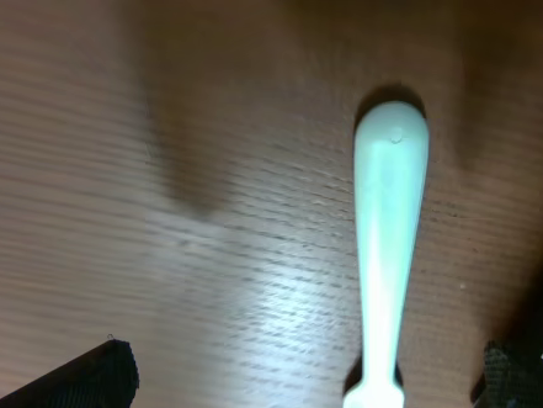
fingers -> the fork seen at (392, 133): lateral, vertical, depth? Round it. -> About 3 centimeters to the right, 4 centimeters up and 5 centimeters forward.
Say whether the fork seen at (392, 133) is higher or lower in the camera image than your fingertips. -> The fork seen at (392, 133) is higher in the camera image.
